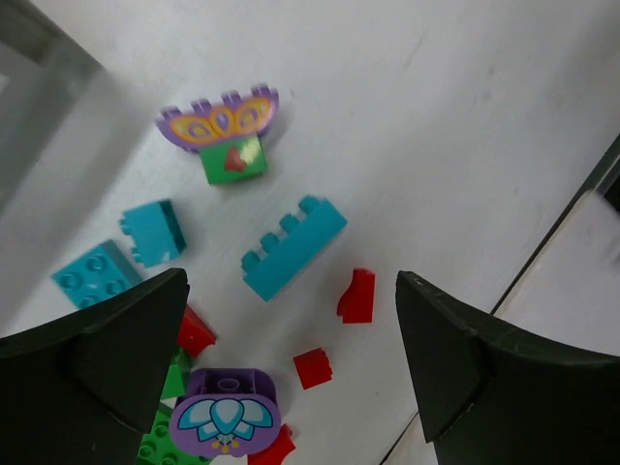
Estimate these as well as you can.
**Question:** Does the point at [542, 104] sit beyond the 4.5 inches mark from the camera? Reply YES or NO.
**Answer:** YES

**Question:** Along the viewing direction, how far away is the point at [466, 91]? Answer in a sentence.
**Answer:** The camera is 9.7 inches from the point at [466, 91].

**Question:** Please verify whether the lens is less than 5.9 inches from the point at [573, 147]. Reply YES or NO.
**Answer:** NO

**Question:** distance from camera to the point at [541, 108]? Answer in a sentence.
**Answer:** It's about 10.1 inches away.

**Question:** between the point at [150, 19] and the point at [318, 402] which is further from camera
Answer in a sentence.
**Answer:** It would be the point at [318, 402].

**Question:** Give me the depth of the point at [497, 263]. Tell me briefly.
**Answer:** Roughly 10.5 inches.

